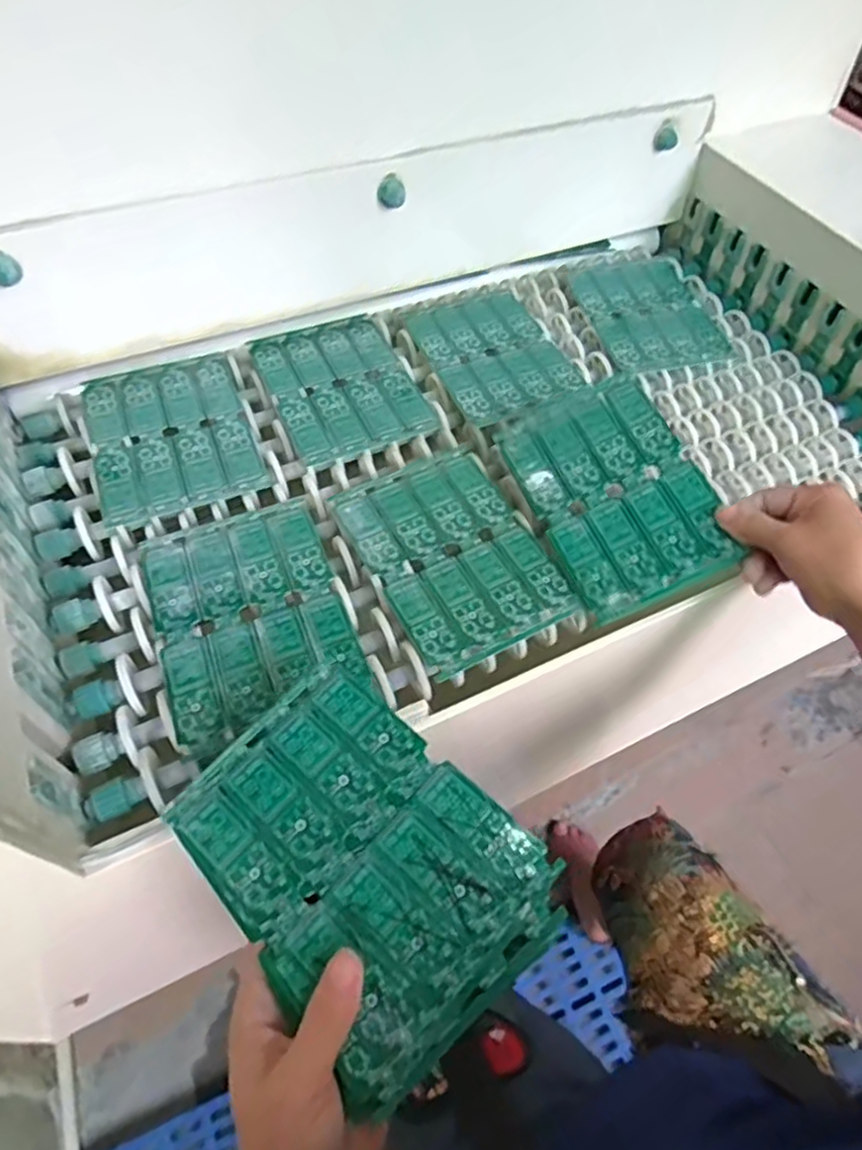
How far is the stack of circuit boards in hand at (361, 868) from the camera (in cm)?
34.9
